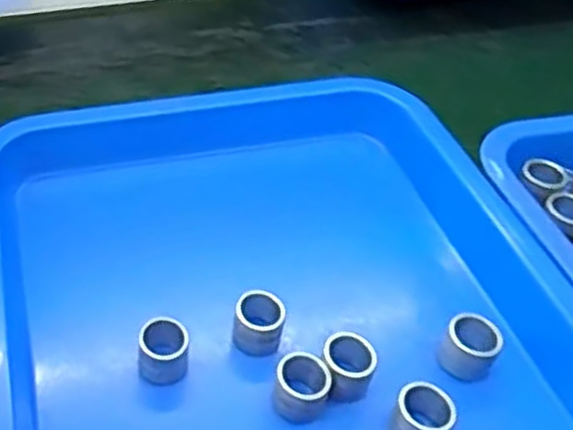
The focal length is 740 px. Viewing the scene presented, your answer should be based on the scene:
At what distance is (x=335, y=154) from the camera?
0.514 meters

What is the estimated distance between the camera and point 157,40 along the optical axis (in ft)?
1.969

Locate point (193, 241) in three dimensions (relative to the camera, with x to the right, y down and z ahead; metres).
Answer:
(-0.064, 0.018, 0.510)

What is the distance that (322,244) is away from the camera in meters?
0.521

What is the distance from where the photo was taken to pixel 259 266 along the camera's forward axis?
1.698 ft

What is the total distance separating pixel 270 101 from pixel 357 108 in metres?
0.057

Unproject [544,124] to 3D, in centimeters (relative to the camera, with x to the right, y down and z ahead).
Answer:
(16.1, -6.1, 51.9)

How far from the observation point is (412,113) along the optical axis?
0.495m

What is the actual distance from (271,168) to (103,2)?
25.0 centimetres

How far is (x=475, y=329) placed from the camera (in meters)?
0.405

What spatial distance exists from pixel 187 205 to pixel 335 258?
0.105m

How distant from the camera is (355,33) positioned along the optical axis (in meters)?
0.643

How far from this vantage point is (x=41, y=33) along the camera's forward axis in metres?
0.583

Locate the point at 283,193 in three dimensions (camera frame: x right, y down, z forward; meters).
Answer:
(-0.004, -0.016, 0.517)

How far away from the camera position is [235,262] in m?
0.515
